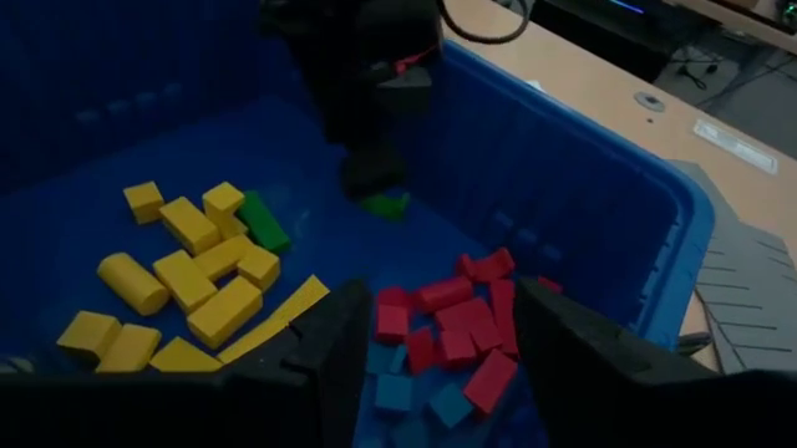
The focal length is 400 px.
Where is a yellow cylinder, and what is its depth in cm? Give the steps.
Position in the image: (133, 284)
Edge pixels: (105, 257), (160, 307)
Apparent size = sqrt((160 - 105)^2 + (307 - 257)^2) = 74 px
Actual size ≈ 7.0 cm
Distance = focal length * actual size / apparent size = 400 * 7.0 / 74 = 37.8 cm
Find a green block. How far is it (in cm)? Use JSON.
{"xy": [267, 232], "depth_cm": 44.1}
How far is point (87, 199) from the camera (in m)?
0.428
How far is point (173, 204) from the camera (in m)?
0.421
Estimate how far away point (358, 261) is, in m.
0.459
